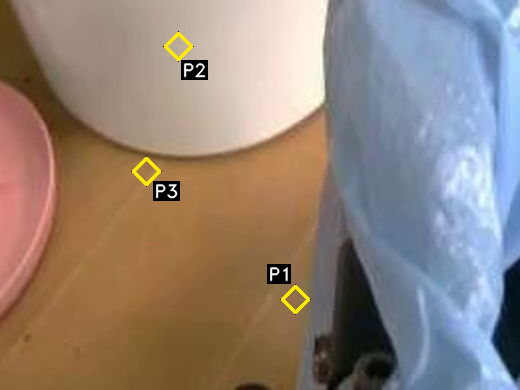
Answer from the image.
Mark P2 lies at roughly 50.9 cm from the camera.
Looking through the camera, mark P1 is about 53.2 cm away.
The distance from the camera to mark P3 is 59.8 cm.
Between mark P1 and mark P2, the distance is 17.4 cm.
